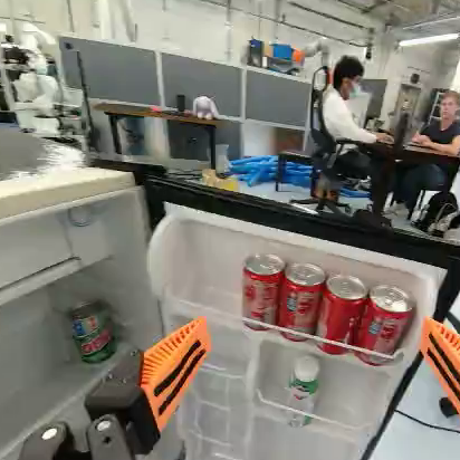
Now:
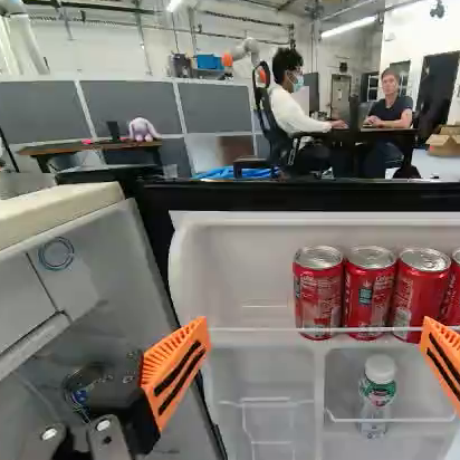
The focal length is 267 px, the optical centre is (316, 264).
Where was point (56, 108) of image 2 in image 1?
[135, 73]
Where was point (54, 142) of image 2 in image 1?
[127, 103]
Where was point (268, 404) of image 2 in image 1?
[211, 371]
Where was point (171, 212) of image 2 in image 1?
[165, 203]
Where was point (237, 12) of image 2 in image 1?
[322, 8]
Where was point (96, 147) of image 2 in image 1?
[161, 116]
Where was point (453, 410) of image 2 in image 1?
[365, 423]
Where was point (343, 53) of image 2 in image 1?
[417, 64]
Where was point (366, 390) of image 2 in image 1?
[291, 383]
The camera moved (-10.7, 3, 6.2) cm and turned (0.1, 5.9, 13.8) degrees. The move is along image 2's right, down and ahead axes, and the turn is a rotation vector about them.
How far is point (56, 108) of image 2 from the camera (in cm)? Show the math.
Same point in image 1: (135, 73)
Lens distortion: too large to triangulate
Depth ~ 231.1 cm
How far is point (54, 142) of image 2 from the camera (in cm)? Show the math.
Same point in image 1: (127, 103)
Lens distortion: too large to triangulate
Depth ~ 237.9 cm
